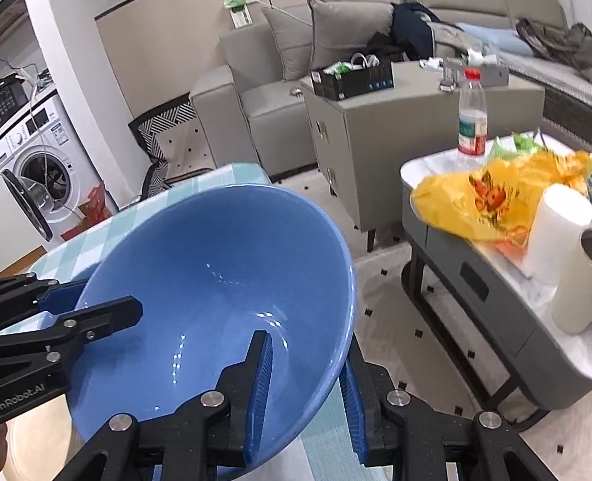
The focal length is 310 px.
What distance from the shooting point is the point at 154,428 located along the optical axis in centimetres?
6.4

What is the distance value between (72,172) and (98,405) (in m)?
1.633

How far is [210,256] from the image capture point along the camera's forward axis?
0.200m

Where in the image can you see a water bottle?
[471, 115]

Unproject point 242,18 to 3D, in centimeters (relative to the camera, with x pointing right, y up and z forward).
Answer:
(-31.1, 130.2, 142.7)

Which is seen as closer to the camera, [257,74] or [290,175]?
[290,175]

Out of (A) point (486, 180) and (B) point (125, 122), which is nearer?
(A) point (486, 180)

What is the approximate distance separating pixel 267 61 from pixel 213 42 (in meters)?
0.371

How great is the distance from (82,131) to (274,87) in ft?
3.322

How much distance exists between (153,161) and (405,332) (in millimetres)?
1863

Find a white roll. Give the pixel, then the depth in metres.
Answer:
[558, 229], 0.296 metres

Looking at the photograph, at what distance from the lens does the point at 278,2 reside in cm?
143.9

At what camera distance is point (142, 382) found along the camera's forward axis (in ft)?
0.500

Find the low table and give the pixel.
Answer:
(478, 270)

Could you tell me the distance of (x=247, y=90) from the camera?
1587 mm

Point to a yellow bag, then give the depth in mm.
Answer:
(488,199), 489 mm

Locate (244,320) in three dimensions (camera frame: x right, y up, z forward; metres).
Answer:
(-0.033, -0.051, 0.190)

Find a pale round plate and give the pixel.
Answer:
(38, 440)

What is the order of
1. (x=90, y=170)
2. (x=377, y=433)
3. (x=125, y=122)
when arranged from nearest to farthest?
(x=377, y=433)
(x=90, y=170)
(x=125, y=122)

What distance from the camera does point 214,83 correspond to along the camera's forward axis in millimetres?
1140

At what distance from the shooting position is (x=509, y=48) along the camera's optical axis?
1.218 metres

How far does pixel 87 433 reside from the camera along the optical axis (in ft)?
0.314
